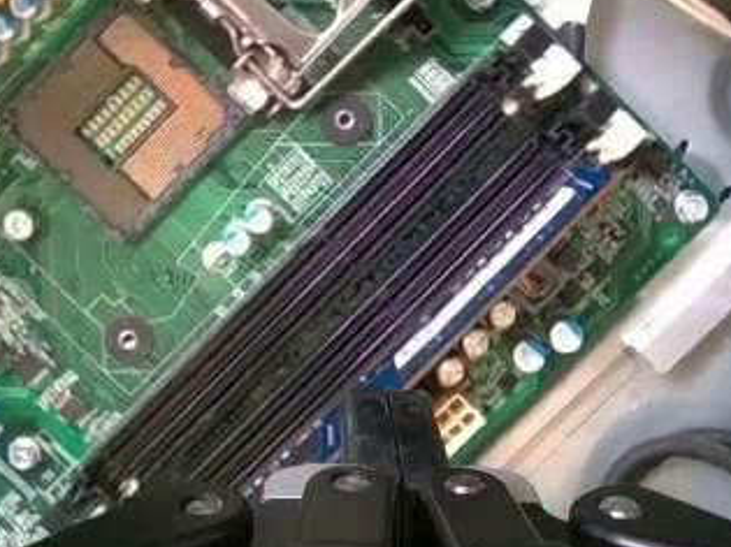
Q: What is the direct line distance between the open processor socket at (124, 107) and the spot at (437, 263), in mm?
A: 83 millimetres
Q: what is distance of the bluish strip at (488, 297) to the camera
In mm, please.
A: 197 millimetres
Q: Please tell me the depth of the open processor socket at (124, 107) as seen from the camera. In mm, please.
A: 212 millimetres
Q: distance camera the spot at (611, 508)
In mm, please.
A: 113 millimetres
Q: distance camera the spot at (91, 225)
In mm, please.
A: 218 millimetres
